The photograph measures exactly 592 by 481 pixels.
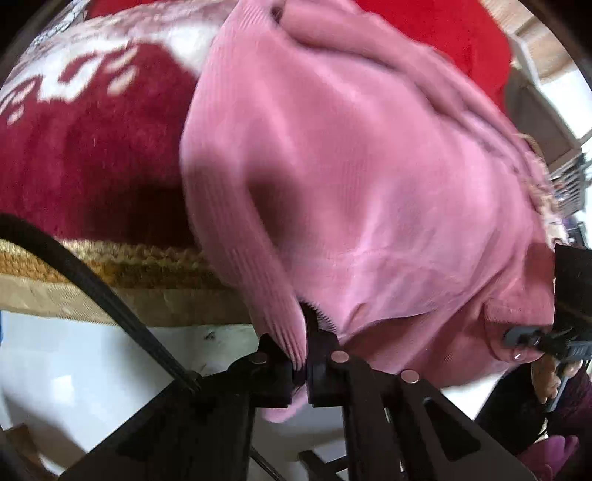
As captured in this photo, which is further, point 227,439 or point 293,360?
point 293,360

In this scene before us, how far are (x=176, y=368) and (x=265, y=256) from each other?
1.79 inches

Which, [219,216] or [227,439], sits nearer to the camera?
[227,439]

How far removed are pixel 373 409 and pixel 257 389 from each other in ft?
0.12

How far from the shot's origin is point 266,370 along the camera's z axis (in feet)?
0.23

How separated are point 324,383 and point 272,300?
1.31 inches

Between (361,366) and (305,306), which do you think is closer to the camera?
(361,366)

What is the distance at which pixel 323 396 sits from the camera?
62 millimetres

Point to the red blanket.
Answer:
[93,167]

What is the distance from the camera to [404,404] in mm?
55

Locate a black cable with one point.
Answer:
(93, 281)

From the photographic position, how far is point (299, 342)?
76mm

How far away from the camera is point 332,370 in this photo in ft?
0.23

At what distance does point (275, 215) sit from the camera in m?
0.08

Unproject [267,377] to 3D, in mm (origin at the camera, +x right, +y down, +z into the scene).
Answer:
(-9, 41, 68)

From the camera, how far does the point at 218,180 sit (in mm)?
69

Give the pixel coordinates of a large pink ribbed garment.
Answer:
(352, 167)

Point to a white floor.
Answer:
[93,370]

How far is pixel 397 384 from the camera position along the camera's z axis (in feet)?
0.20

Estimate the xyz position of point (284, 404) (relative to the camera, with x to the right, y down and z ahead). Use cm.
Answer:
(-0.3, 4.9, 6.3)

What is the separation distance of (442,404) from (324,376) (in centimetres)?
4.4
